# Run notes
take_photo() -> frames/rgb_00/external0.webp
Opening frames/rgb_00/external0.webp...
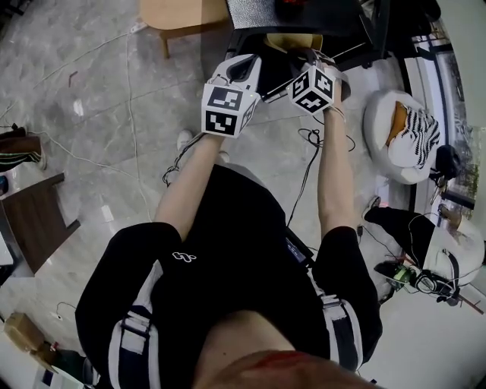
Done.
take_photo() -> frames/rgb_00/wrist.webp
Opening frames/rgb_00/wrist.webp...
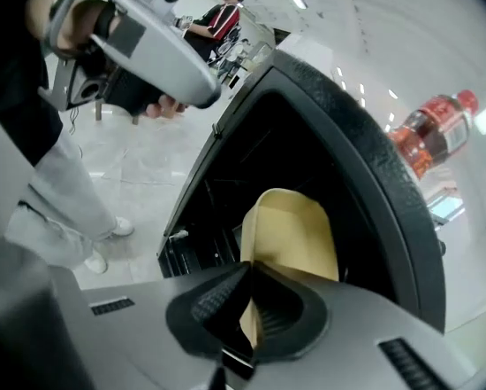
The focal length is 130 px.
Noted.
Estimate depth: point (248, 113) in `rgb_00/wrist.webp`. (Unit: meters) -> 0.120 m
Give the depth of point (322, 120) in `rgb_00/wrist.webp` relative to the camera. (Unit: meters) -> 0.075 m
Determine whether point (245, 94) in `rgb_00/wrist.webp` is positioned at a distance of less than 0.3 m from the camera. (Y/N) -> Y
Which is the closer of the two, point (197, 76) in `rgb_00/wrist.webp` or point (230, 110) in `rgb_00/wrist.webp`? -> point (197, 76) in `rgb_00/wrist.webp`
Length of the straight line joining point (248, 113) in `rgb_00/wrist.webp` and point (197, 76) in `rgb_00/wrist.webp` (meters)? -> 0.063 m
